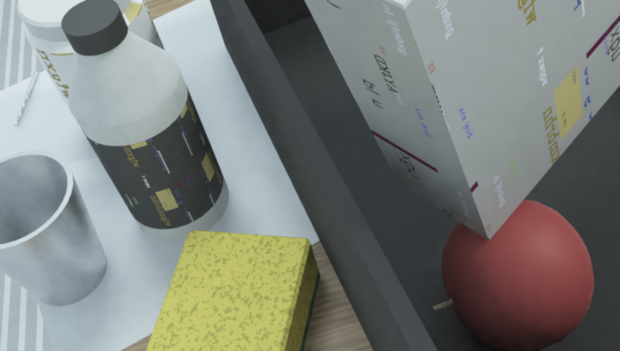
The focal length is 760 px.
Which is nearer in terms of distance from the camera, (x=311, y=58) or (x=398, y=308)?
(x=398, y=308)

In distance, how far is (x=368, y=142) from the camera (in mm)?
496

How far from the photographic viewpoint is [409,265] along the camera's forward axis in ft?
1.41

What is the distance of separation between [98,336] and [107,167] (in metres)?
0.10

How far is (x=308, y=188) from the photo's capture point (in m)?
0.40

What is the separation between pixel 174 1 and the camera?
64.0 cm

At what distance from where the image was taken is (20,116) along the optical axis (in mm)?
573

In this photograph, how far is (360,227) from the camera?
1.014 ft

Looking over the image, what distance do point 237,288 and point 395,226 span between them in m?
0.11

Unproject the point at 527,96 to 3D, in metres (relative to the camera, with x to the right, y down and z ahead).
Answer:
(0.088, -0.032, 0.305)

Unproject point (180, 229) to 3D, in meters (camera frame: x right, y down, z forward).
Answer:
(-0.079, 0.033, 0.465)

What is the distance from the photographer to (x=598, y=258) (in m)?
0.41

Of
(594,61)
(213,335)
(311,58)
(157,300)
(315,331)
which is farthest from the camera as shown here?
(311,58)

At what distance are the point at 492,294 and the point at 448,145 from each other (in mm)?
90

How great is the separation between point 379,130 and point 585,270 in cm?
11.5

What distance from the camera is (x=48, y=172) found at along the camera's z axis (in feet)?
1.45

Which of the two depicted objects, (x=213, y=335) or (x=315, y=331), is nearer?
(x=213, y=335)
